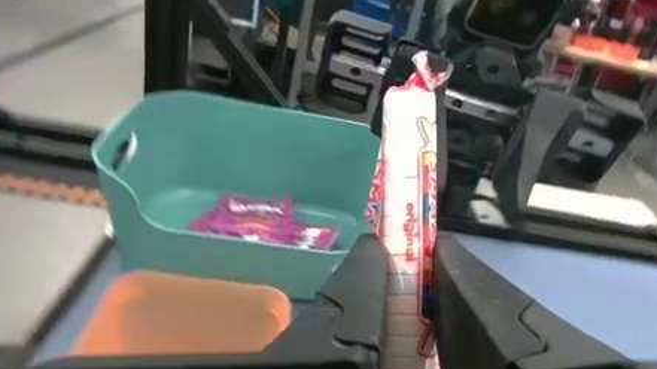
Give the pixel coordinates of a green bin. (173, 146)
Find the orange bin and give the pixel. (181, 314)
